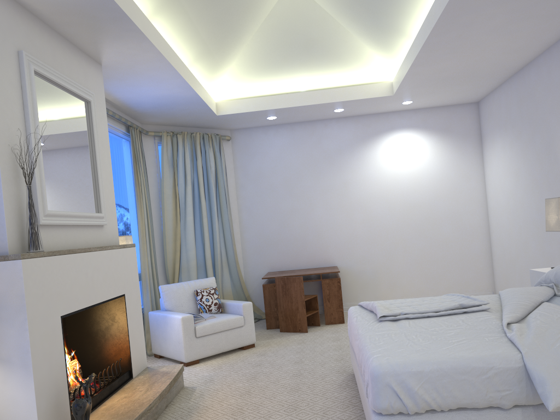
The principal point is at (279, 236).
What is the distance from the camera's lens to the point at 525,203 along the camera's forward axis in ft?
16.5

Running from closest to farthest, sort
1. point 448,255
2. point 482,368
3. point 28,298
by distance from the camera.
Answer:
1. point 482,368
2. point 28,298
3. point 448,255

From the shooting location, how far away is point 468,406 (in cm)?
207

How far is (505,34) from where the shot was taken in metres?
3.83

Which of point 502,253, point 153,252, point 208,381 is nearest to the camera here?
point 208,381

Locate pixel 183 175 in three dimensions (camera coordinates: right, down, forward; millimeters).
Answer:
(-1156, -727, 5798)

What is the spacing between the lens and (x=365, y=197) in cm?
624

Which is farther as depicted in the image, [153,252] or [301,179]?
[301,179]

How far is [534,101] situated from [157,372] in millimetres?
4172

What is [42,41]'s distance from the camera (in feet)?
9.38

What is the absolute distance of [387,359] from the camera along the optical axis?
2.16 metres

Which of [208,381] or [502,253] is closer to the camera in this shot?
[208,381]

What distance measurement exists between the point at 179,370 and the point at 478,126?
4763 millimetres

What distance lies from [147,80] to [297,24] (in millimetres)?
1688

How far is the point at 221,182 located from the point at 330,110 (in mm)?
1602

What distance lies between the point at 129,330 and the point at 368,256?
3565mm

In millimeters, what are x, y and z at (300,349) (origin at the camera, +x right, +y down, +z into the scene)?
(192, 1062, 4546)

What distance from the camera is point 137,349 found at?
360 centimetres

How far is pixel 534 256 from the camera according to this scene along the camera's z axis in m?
4.93

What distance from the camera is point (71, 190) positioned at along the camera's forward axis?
3.02 metres

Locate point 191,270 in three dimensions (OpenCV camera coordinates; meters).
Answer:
(-1.06, 0.42, 5.76)

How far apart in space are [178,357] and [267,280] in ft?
6.11
